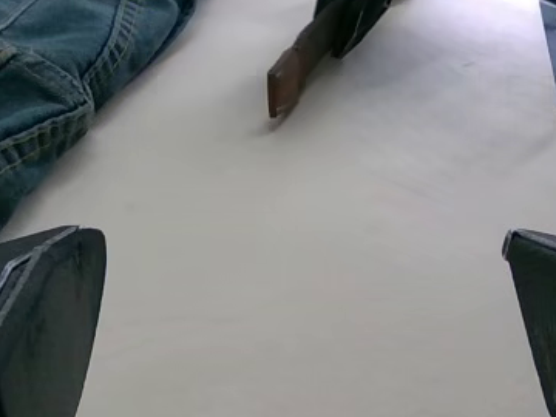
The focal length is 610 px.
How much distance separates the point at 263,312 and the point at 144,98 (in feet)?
0.470

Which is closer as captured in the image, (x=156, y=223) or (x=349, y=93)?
(x=156, y=223)

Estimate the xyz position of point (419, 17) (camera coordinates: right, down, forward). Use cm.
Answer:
(10.2, -13.8, 45.1)

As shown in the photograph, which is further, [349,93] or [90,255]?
[349,93]

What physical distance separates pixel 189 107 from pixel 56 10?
0.085m

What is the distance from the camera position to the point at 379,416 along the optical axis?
8.26 inches

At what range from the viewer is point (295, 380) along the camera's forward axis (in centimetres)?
21.3

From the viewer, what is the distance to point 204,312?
225 millimetres

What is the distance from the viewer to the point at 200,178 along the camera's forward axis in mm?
280

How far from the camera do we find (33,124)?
9.73 inches

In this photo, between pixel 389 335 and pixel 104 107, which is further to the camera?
pixel 104 107

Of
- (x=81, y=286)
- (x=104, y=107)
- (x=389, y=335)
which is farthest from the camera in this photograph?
(x=104, y=107)

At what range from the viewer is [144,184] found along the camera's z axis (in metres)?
0.269

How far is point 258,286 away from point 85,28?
160mm

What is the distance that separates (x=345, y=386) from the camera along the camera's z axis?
216 mm

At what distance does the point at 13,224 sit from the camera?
9.36 inches

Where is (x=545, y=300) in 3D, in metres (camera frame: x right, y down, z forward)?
(0.039, 0.014, 0.090)

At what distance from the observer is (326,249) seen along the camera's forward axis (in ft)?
0.864

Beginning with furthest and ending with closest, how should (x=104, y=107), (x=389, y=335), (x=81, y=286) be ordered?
(x=104, y=107) > (x=389, y=335) > (x=81, y=286)

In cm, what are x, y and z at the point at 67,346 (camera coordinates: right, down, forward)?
(-2.8, 1.8, 7.8)

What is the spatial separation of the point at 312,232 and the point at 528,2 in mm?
358

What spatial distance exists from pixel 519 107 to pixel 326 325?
0.230m

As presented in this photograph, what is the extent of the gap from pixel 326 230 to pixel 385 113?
0.109 metres
